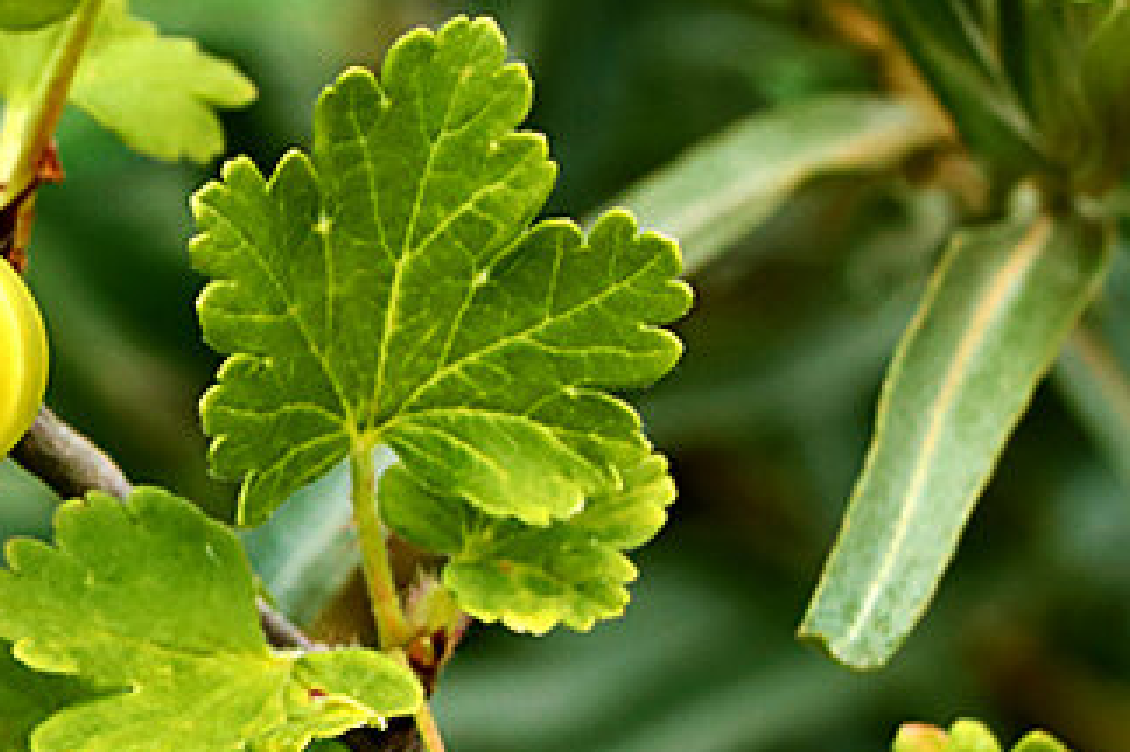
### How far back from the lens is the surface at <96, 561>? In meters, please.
0.24 m.

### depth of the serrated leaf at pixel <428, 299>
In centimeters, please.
24 cm.

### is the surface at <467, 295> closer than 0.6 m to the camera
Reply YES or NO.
YES.

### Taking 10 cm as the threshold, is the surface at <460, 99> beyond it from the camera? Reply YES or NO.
YES.

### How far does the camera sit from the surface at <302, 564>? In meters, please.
0.28 m.

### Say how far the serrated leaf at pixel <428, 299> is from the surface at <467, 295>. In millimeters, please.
2 mm.

